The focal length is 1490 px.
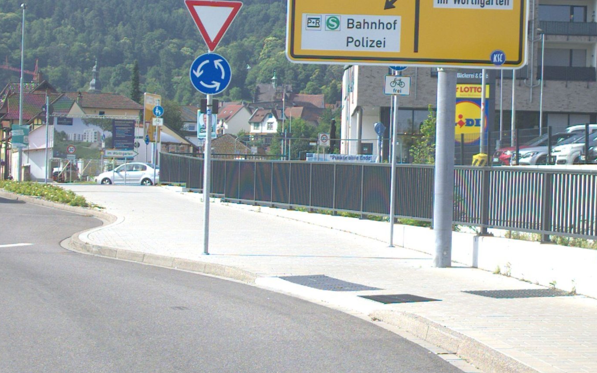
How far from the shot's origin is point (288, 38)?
63.9 ft

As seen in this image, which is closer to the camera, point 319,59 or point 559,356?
point 559,356

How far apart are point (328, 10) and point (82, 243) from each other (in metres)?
6.94

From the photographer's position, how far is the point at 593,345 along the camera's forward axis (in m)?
11.1

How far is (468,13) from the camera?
19251 mm

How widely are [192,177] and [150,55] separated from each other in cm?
3182

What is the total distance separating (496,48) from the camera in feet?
63.1

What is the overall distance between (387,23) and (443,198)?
4.11 metres

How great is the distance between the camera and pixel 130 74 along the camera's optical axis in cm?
2113

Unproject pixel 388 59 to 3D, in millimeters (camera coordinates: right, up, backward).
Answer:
(1166, 1642, -19319)

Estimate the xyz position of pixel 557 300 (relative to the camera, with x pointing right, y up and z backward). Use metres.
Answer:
(2.60, -1.13, -14.92)

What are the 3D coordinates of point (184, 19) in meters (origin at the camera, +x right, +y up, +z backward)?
(-1.62, 2.36, -21.15)

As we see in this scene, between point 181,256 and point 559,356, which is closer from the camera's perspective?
point 559,356

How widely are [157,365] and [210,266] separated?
8.87 m

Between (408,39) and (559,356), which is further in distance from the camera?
(408,39)

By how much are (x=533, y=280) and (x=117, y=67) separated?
23.3ft

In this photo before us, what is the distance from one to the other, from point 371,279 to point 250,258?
282cm

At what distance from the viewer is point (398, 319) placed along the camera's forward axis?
44.8ft

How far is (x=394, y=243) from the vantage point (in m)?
23.5

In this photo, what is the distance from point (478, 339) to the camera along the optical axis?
11391mm

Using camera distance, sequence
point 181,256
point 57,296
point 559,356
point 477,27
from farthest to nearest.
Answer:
point 181,256 → point 477,27 → point 57,296 → point 559,356

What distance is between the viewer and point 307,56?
70.5 feet

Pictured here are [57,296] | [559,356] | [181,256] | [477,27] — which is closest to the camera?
[559,356]
